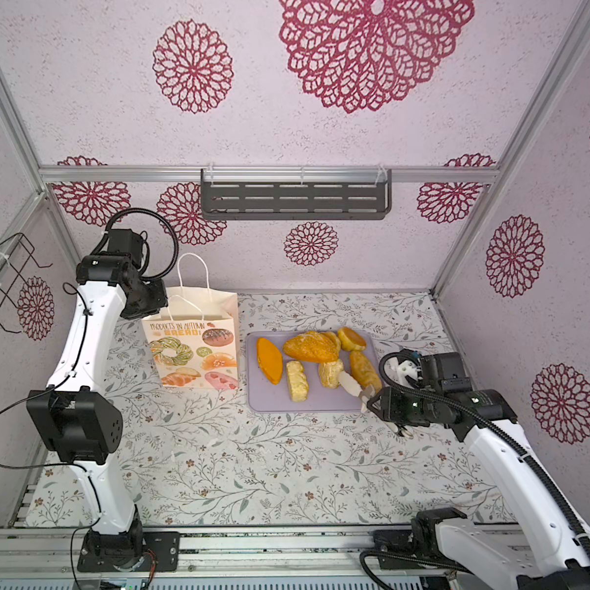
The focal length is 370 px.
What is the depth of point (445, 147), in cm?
91.2
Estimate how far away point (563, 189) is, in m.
0.789
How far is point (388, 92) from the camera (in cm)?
82.0
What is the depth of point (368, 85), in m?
0.808
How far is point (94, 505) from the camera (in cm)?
59.6
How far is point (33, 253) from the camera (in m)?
0.875
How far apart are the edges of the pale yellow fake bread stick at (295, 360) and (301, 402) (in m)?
0.112
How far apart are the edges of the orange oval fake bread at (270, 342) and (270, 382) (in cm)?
11.0
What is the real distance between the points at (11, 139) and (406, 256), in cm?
113.2
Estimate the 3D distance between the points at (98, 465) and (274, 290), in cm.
85.8
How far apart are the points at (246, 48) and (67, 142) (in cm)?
47.8
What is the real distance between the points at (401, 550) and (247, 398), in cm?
47.2
